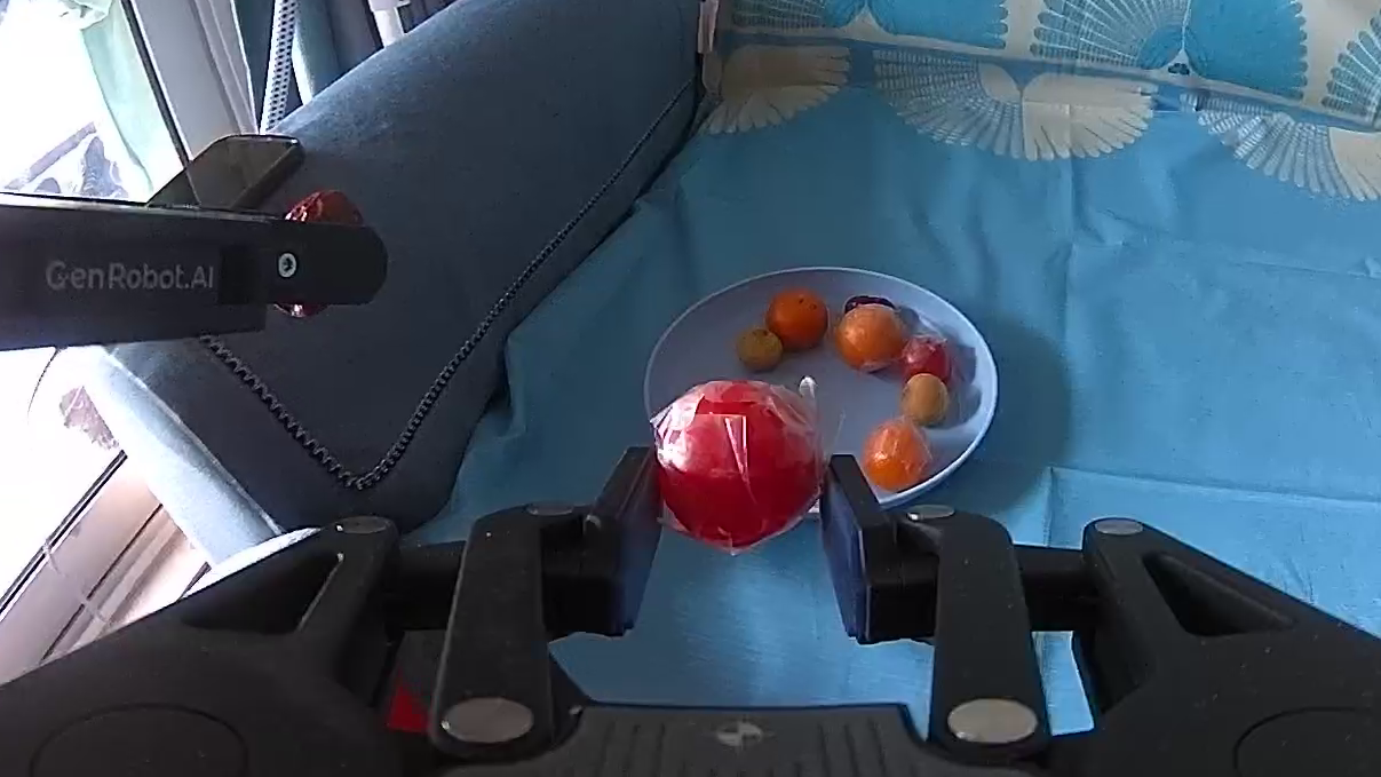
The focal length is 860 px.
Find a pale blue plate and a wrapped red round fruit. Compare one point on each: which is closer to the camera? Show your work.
Pale blue plate: at (963, 348), depth ≈ 49.1 cm
Wrapped red round fruit: at (740, 462), depth ≈ 13.1 cm
Compare the depths: 13.1 < 49.1
Closer to the camera: wrapped red round fruit
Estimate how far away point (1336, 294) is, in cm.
50.2
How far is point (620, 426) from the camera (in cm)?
47.4
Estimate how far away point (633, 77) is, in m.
0.68
